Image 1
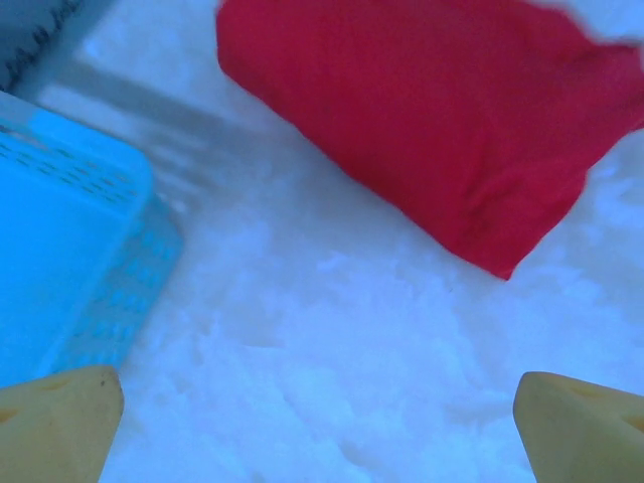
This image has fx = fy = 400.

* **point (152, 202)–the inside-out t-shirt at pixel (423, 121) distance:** 150mm.
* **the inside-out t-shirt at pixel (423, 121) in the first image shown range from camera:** 222mm.
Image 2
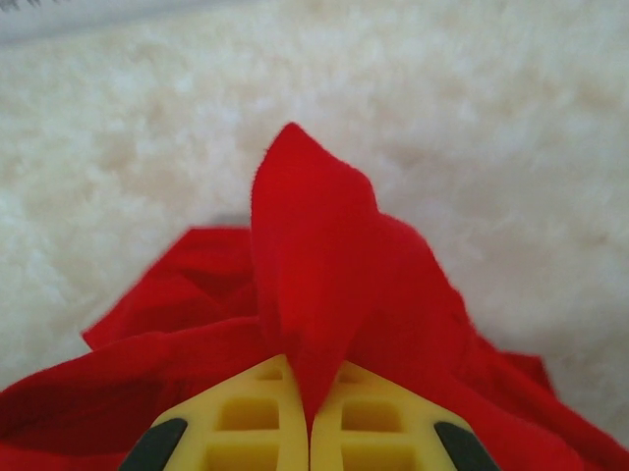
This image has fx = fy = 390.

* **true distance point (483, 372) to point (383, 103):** 234mm.
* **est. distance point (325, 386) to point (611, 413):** 230mm.
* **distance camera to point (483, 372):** 206mm.
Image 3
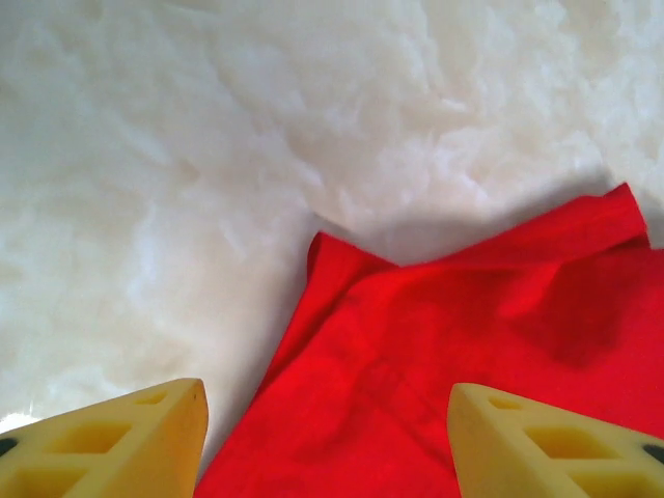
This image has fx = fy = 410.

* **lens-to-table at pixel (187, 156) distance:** 171mm.
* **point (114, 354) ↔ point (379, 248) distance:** 125mm.
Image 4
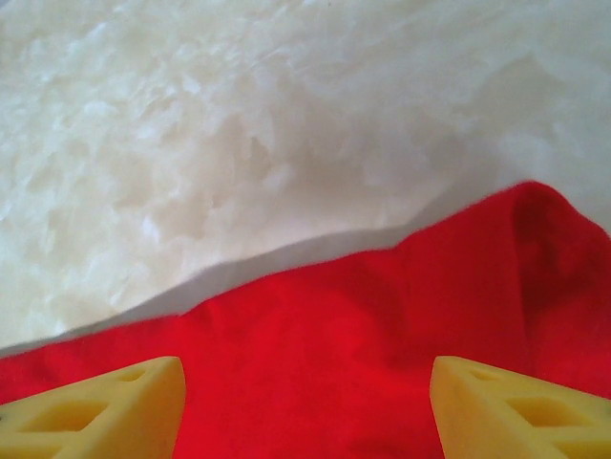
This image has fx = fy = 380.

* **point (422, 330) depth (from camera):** 144mm.
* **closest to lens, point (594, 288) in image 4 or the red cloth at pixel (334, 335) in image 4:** Point (594, 288) in image 4.
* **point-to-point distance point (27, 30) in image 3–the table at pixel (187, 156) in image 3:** 72mm.
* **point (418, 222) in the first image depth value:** 240mm.
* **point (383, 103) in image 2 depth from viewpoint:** 339mm.
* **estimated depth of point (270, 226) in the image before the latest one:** 182mm.
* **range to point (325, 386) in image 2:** 76mm.
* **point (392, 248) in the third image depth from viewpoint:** 201mm.
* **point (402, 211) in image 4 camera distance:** 158mm.
